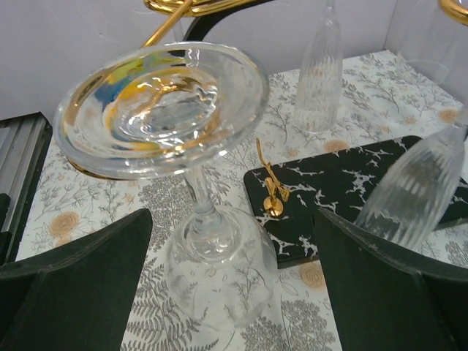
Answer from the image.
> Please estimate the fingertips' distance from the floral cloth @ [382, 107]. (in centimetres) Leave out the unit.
44.6
